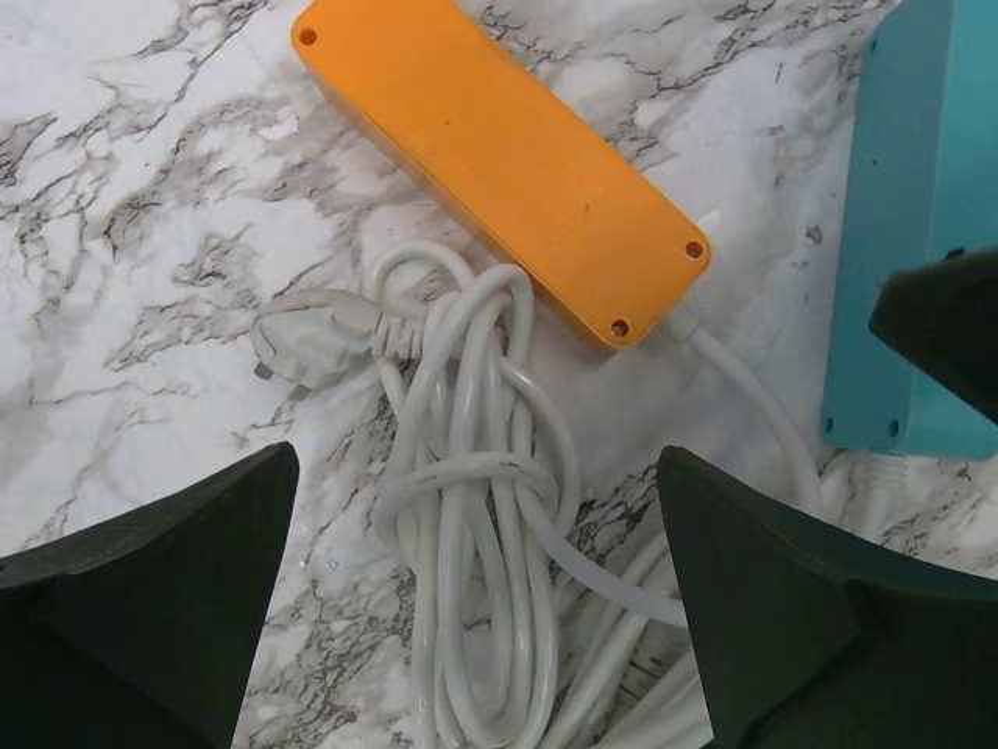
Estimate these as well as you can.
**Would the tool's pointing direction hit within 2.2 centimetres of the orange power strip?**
no

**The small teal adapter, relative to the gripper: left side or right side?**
right

